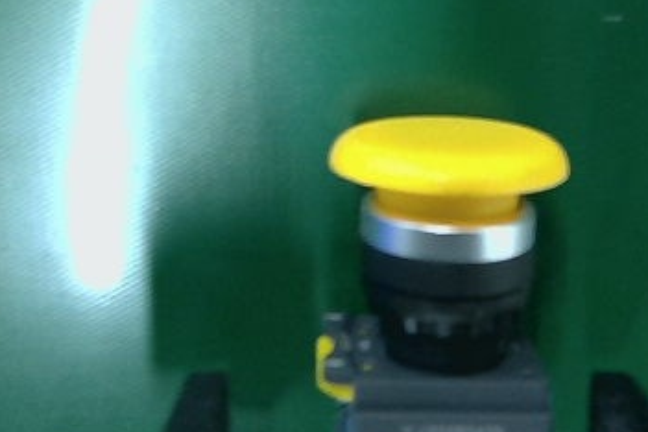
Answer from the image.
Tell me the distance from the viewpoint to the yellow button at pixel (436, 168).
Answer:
14.3 cm
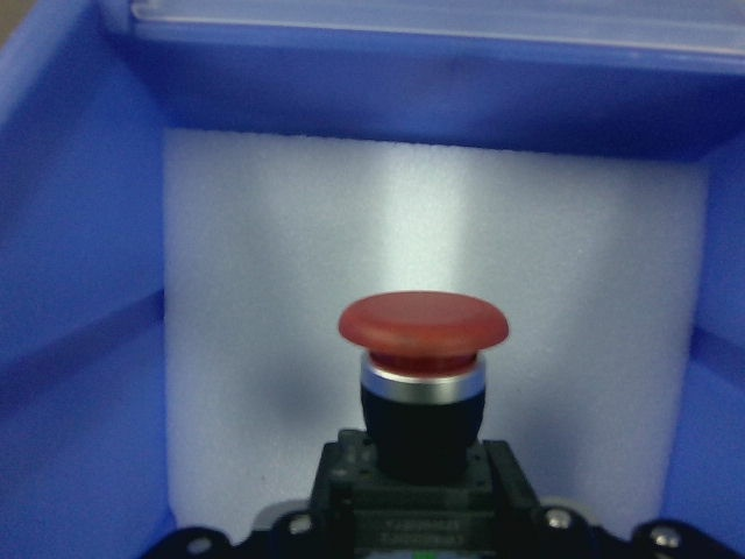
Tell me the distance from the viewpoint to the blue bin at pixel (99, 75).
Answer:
13.5 cm
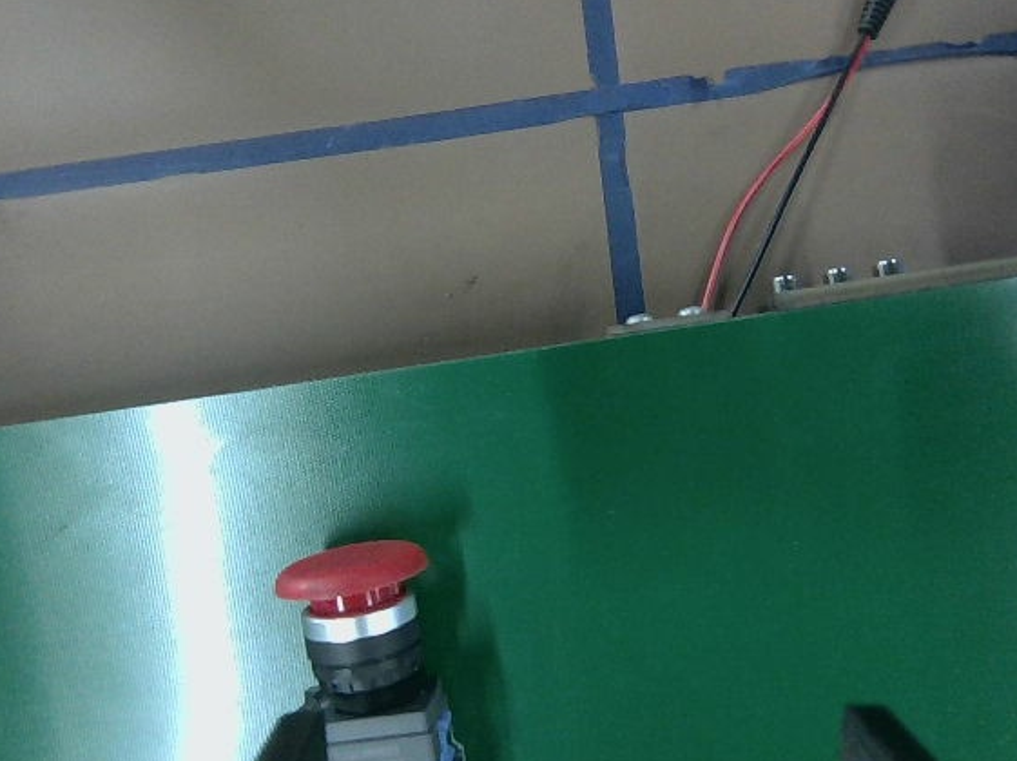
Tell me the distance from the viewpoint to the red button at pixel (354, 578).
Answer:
21.7 cm
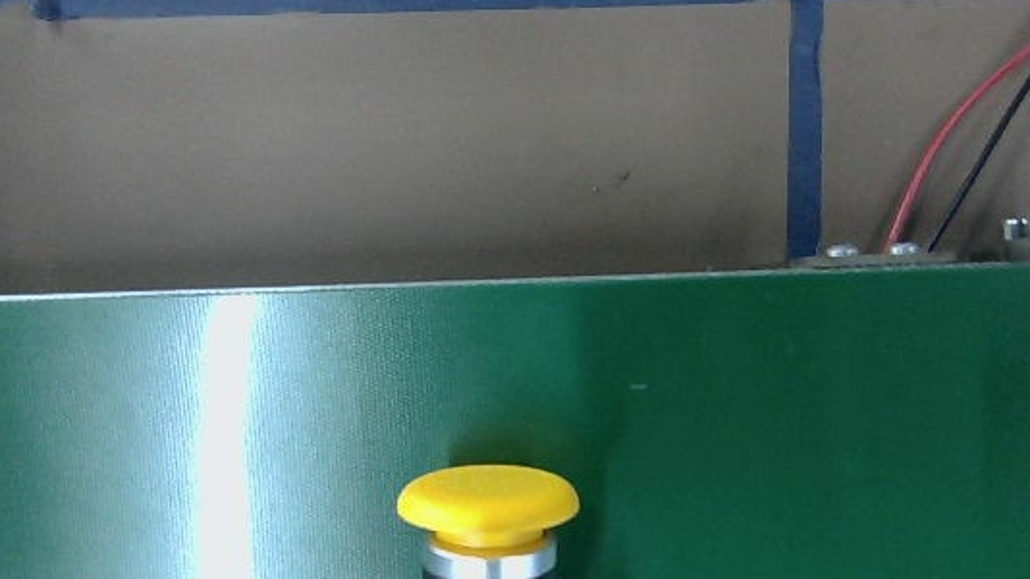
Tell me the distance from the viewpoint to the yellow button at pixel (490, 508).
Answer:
19.3 cm
